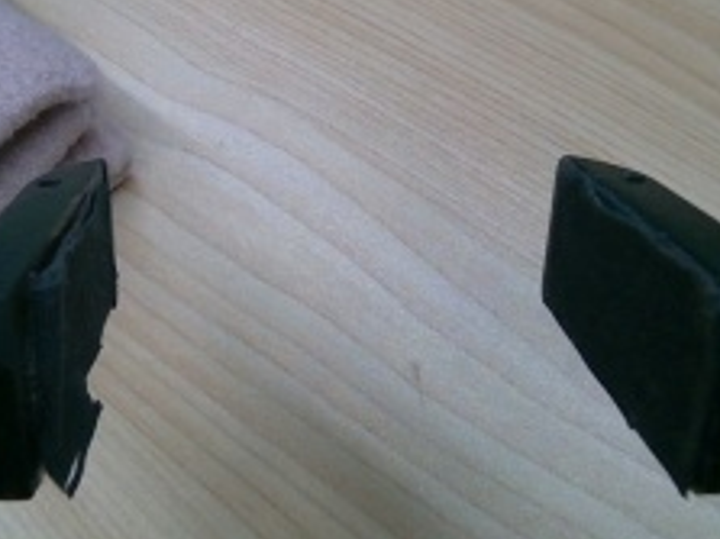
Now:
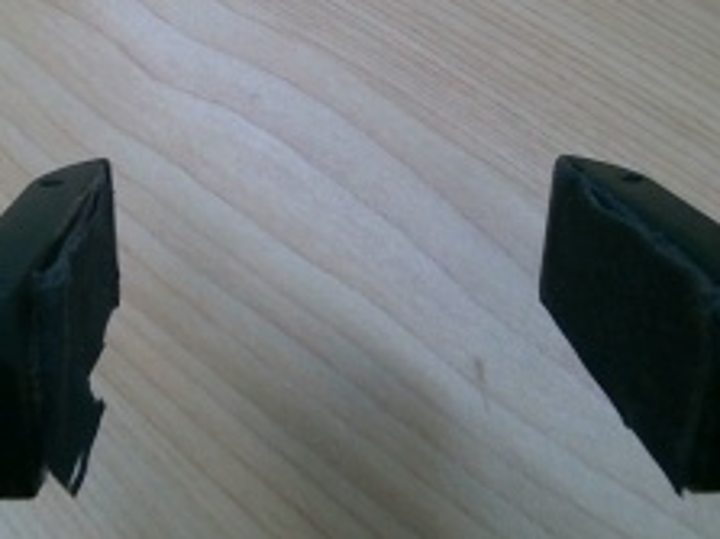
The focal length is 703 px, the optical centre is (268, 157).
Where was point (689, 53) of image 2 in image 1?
[596, 92]
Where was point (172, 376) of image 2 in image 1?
[154, 387]
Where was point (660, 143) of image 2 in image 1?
hidden
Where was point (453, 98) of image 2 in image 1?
[392, 139]
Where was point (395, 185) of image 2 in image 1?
[343, 216]
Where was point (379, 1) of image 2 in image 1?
[327, 57]
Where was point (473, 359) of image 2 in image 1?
[410, 363]
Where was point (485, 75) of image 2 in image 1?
[420, 118]
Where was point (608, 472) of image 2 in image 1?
[526, 453]
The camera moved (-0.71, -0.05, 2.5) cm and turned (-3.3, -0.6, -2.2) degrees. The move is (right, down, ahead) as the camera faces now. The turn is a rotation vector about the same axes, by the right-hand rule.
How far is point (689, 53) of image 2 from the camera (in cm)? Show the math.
In image 1: (596, 92)
Lens distortion: small
With the camera's turn undone = (596, 92) rotated by (3.3, 0.6, 2.2) degrees = (610, 63)
Disparity in x = 610 - 689 = -79 px
Pixels from centre = 610 - 268 = 342 px
Depth = (focal length * move right - pixels from centre * move ahead) / disparity = (703 * (-0.71) - 342 * 2.5) / (-79) = (-499.13 - 855) / (-79) = -1354.13 / (-79) = 17.1 cm
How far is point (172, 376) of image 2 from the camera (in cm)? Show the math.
In image 1: (154, 387)
Lens distortion: small
With the camera's turn undone = (154, 387) rotated by (3.3, 0.6, 2.2) degrees = (156, 338)
Disparity in y = 338 - 376 = -38 px
Pixels from centre = 338 - 157 = 181 px
Depth = (focal length * move down - pixels from centre * move ahead) / disparity = (703 * (-0.05) - 181 * 2.5) / (-38) = (-35.15 - 452.5) / (-38) = -487.65 / (-38) = 12.8 cm
